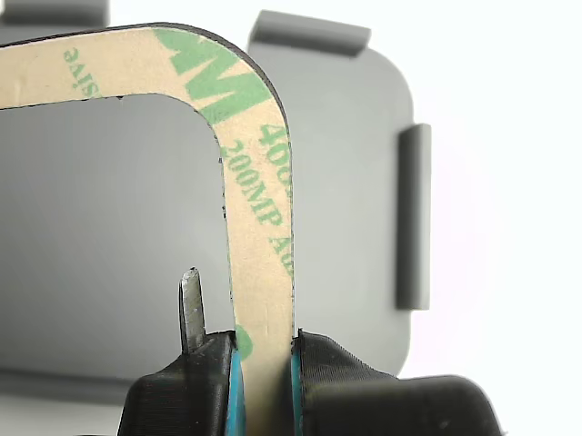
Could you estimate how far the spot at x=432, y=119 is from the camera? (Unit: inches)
14.4 in
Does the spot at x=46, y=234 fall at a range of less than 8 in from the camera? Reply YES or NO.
NO
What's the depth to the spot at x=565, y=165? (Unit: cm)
38.8 cm
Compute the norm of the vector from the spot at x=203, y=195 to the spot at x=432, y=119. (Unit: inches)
6.1 in
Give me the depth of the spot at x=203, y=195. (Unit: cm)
29.0 cm
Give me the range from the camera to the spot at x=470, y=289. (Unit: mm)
360 mm
